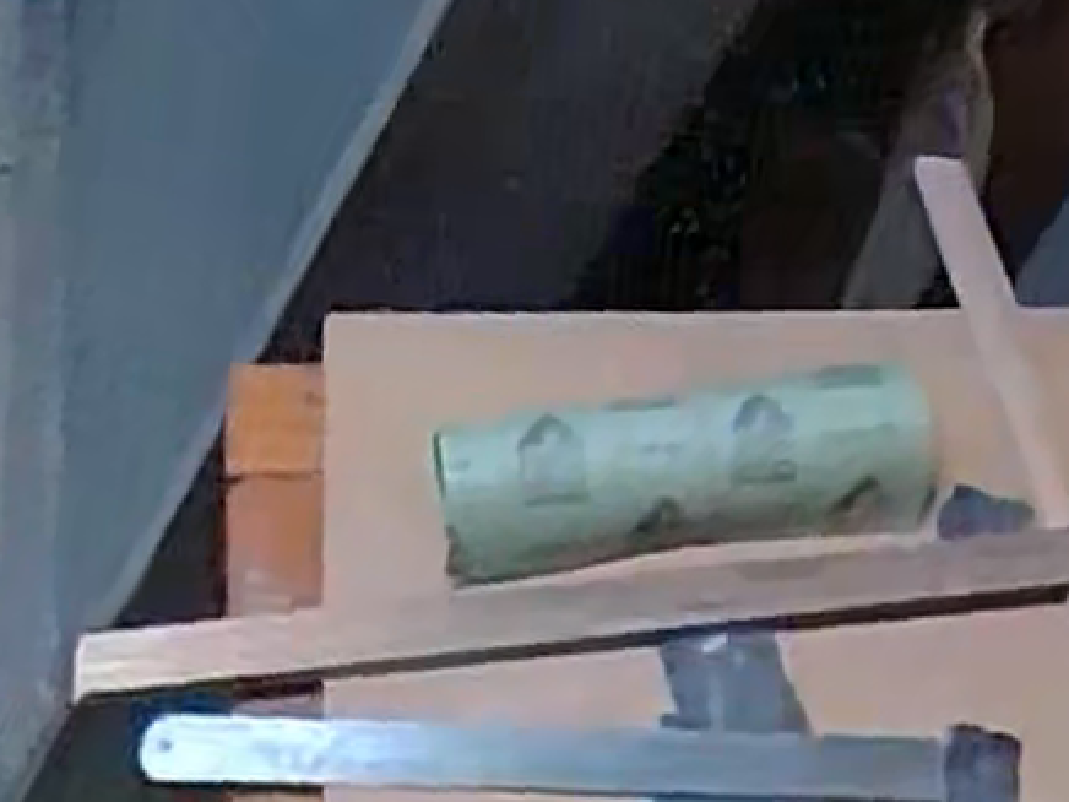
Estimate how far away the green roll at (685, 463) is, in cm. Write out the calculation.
Edges: (437, 504), (940, 440)
Actual span ≈ 23.5 cm
Span in pixels = √((940 − 437)² + (504 − 440)²) = 507 px
Focal length ≈ 1850 px
Depth = focal length × actual span ÷ span in pixels = 1850 × 23.5 ÷ 507 = 85.7 cm
